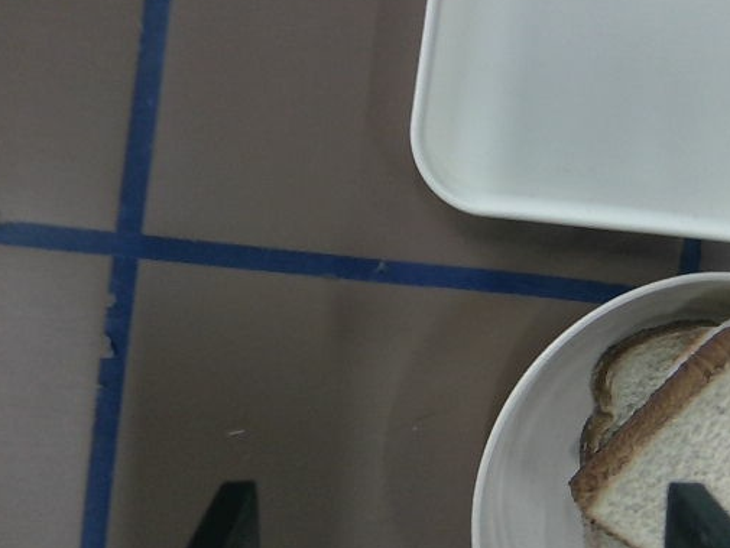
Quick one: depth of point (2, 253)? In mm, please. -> 288 mm
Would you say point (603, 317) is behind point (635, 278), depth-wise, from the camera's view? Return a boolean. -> false
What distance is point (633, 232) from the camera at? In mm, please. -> 306 mm
